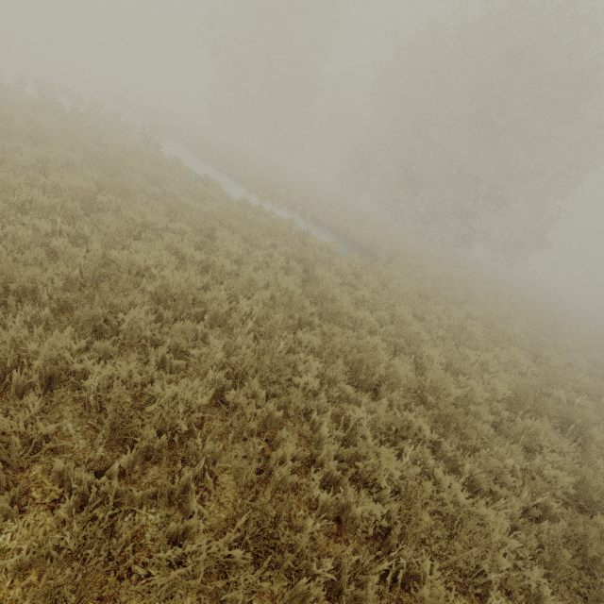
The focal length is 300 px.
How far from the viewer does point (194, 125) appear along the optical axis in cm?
3469

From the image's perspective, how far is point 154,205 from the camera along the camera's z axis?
8.17m

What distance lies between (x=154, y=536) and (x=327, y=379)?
291cm

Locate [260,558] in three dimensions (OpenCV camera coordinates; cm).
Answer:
(-37, 225, 266)

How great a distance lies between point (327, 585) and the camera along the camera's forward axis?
264 cm

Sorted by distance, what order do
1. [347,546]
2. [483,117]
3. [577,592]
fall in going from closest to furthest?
[347,546] → [577,592] → [483,117]

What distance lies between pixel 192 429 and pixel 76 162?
894 cm

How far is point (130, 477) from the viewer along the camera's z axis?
2.80 metres

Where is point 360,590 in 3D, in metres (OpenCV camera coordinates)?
(0.51, 2.49, 2.61)

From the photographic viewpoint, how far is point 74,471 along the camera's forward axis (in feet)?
8.15

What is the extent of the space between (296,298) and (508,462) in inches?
172

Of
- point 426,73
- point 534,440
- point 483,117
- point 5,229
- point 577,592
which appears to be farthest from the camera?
point 426,73

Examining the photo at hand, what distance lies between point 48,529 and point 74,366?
1408 millimetres

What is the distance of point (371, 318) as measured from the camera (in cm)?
680

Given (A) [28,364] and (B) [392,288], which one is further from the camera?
(B) [392,288]

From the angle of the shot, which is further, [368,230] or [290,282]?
[368,230]

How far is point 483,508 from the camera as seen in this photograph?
3.28 metres

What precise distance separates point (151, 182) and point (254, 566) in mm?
10261

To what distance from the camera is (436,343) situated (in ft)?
26.0

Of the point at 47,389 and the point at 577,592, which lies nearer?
the point at 47,389

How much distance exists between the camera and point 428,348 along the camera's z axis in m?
7.02

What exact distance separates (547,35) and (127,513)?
33118 mm
